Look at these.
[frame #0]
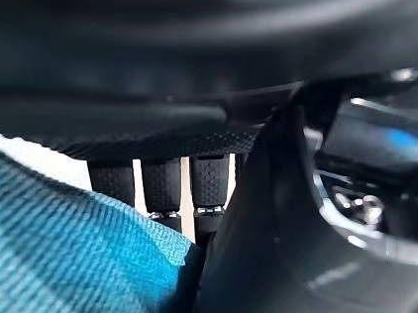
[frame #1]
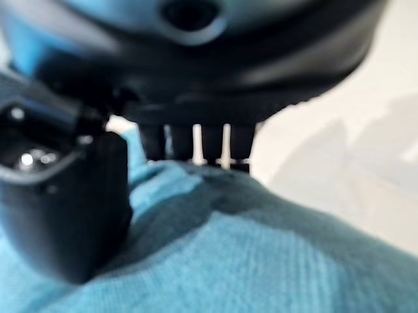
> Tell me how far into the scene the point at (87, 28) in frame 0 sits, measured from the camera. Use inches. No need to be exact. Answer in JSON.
{"result_in": 2}
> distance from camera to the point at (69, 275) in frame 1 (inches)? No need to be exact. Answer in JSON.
{"result_in": 3}
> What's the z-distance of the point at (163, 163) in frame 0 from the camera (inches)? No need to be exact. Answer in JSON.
{"result_in": 5}
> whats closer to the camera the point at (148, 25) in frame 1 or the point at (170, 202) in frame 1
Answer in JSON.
{"result": "point at (148, 25) in frame 1"}
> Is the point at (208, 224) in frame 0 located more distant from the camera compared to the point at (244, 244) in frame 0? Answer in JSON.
{"result": true}
